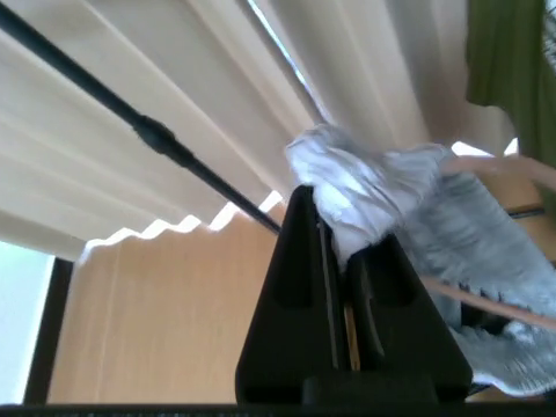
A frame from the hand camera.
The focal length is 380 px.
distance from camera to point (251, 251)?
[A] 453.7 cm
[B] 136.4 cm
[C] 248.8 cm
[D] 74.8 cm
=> B
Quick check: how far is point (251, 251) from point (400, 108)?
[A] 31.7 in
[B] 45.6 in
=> A
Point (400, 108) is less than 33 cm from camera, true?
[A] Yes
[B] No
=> B
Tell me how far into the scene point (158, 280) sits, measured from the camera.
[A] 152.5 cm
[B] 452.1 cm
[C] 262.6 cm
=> A
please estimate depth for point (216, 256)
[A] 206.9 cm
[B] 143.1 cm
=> B
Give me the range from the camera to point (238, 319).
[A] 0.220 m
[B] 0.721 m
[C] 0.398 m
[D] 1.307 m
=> D
